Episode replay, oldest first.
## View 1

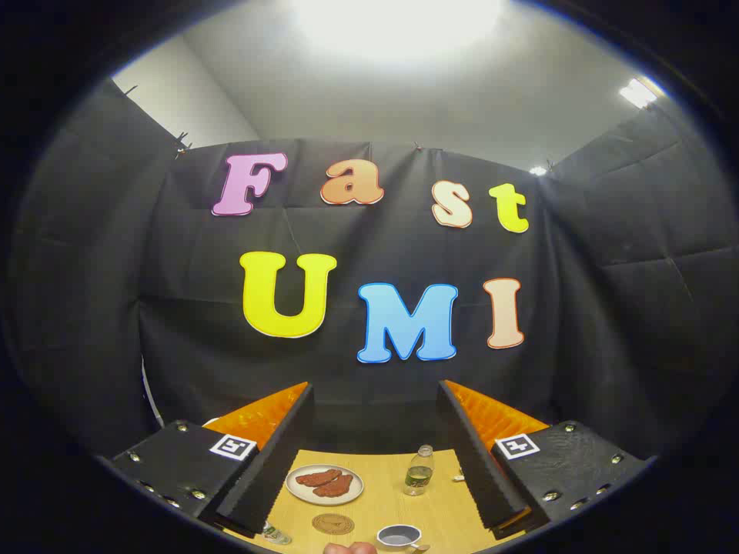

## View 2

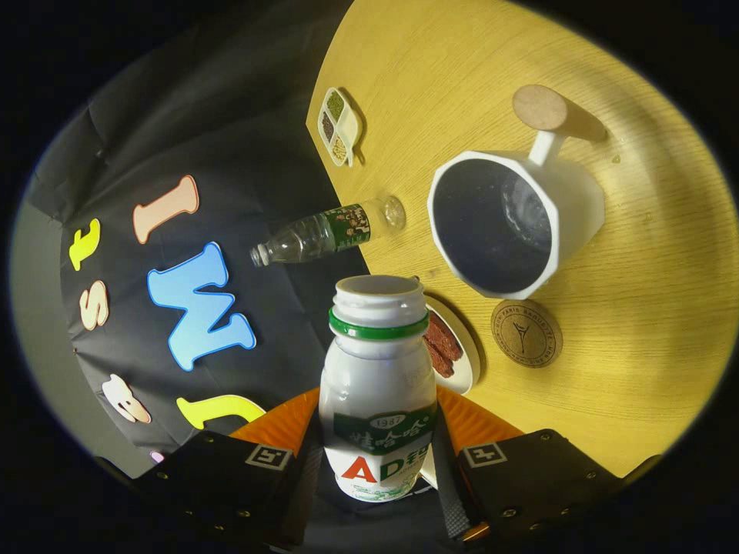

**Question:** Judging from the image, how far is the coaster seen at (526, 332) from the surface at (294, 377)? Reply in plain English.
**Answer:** From the coaster seen at (526, 332) to the surface at (294, 377) it is 0.574m.

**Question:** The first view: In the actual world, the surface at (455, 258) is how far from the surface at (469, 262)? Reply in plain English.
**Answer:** The distance of the surface at (455, 258) from the surface at (469, 262) is about 0.059m.

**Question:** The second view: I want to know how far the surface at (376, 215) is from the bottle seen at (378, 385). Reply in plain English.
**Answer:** The actual distance between the surface at (376, 215) and the bottle seen at (378, 385) is close to 0.267m.

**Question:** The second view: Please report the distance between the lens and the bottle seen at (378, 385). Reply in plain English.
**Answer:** The estimated depth of the bottle seen at (378, 385) from the camera is 0.091m.

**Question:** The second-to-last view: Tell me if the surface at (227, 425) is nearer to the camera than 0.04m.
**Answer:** Nope.

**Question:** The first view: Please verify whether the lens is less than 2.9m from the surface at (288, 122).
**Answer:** Yep.

